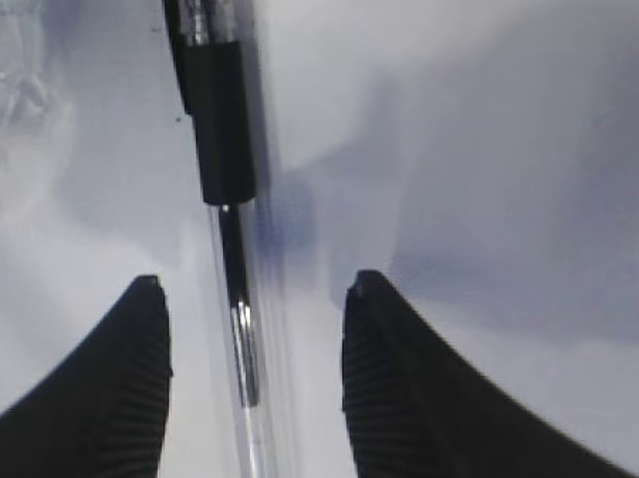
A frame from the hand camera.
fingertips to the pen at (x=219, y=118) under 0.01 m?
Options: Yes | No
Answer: No
